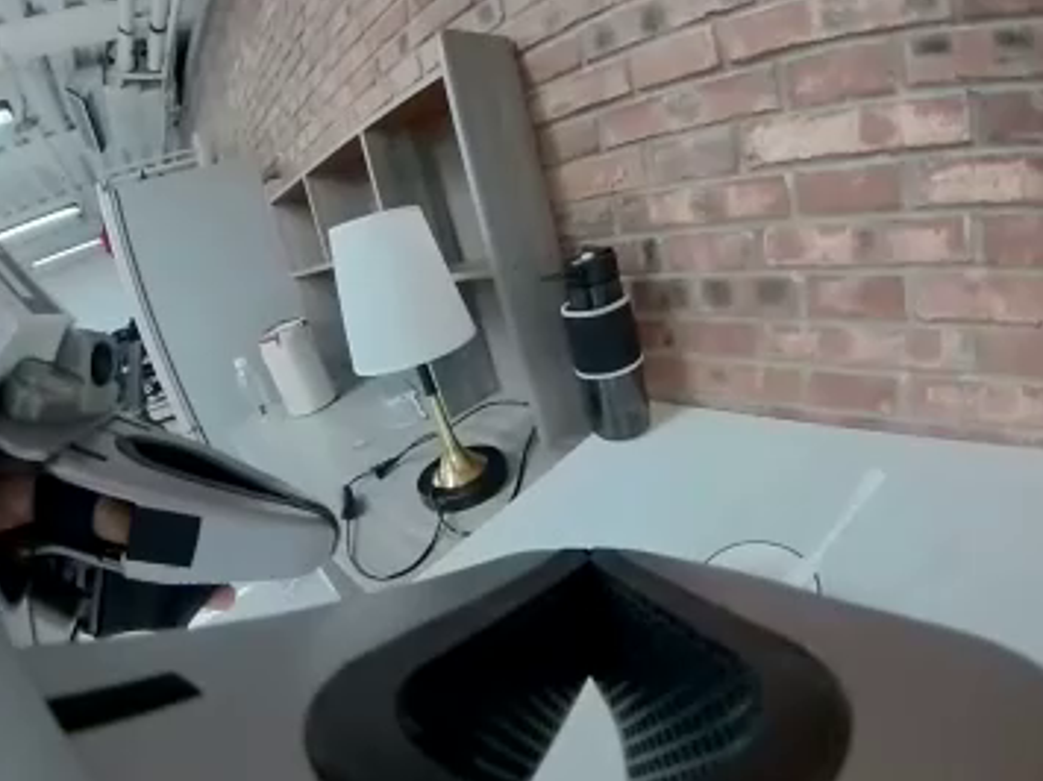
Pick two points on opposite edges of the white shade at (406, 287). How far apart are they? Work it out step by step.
True span: about 12.8 cm
Edges: (341, 304), (450, 277)
Apparent span = sqrt((450 - 341)^2 + (304 - 277)^2) = 112 px
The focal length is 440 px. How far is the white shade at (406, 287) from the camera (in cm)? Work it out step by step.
Depth = focal length * true span / apparent span = 440 * 12.8 / 112 = 50.3 cm
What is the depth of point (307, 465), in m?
0.746
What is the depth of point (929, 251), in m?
0.374
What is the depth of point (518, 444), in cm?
66.9
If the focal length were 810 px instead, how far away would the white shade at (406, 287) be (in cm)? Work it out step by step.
Depth = focal length * true span / apparent span = 810 * 12.8 / 112 = 92.6 cm
